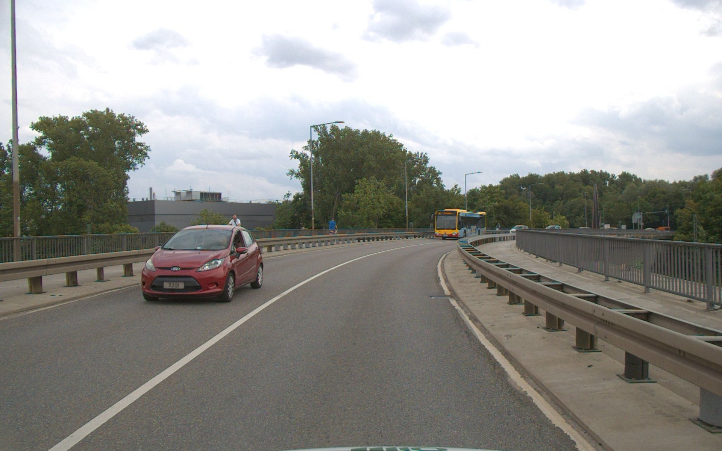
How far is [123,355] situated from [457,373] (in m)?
3.71

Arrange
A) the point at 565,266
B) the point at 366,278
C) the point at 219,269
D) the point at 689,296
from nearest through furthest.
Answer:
1. the point at 689,296
2. the point at 219,269
3. the point at 366,278
4. the point at 565,266

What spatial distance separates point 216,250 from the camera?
12.3 metres

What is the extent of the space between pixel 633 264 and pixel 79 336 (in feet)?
34.5

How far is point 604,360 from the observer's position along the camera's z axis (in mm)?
6237

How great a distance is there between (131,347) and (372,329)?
10.7ft

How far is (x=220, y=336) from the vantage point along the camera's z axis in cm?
793

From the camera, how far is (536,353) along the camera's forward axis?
688 cm

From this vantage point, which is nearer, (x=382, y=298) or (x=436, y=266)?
(x=382, y=298)

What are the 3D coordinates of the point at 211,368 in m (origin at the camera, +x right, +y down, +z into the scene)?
(-1.60, 1.43, 6.22)

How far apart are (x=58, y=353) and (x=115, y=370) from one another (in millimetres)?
1197

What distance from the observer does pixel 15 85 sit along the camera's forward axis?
52.6 ft

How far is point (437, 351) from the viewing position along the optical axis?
721cm

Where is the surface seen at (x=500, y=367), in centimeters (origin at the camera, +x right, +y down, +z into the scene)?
(143, 148, 650)

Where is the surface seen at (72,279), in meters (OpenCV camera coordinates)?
(-6.37, 1.19, 13.14)

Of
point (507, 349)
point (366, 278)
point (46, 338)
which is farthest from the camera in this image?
point (366, 278)

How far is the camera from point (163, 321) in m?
9.13

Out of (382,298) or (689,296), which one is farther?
(382,298)

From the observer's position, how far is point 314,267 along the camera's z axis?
20597 mm

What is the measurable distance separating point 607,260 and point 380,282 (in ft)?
18.1

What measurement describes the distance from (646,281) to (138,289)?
35.0ft

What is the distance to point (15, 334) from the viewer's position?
819 cm
